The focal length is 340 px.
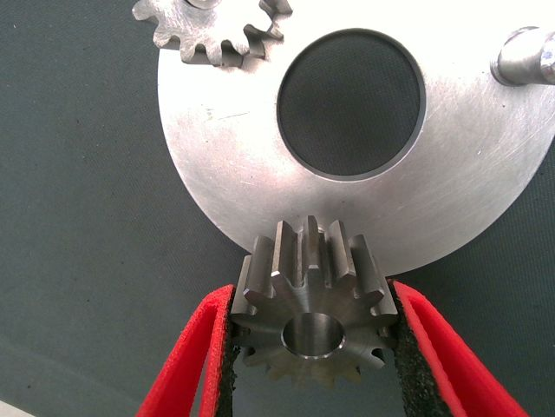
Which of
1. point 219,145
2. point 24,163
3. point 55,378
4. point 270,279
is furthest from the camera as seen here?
point 55,378

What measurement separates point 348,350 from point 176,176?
0.305ft

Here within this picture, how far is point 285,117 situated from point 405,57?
0.146ft

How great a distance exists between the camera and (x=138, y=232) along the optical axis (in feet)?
0.488

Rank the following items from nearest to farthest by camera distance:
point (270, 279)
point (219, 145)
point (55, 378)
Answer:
point (270, 279) < point (219, 145) < point (55, 378)

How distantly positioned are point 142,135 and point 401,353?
0.117 meters

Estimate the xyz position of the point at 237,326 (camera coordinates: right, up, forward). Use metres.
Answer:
(-0.011, -0.029, 0.086)

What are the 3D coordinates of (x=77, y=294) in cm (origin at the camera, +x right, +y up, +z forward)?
(-10.2, -4.0, 16.7)

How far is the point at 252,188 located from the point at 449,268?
0.288 ft

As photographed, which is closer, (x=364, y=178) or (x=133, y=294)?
(x=364, y=178)

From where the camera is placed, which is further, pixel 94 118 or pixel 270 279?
pixel 94 118

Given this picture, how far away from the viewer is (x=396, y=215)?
12.6 cm

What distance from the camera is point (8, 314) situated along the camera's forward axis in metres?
0.177

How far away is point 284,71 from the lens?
110 mm

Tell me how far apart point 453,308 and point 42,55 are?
0.195 m

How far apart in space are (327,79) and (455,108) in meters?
0.043

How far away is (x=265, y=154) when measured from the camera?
0.399 feet

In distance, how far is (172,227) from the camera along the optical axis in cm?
14.6

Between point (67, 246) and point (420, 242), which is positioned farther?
point (67, 246)

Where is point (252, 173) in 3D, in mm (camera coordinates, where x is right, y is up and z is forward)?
(-10, 15, 125)

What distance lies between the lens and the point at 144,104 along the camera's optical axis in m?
0.126

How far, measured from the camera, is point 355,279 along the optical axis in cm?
7.5

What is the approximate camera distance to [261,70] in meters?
0.111
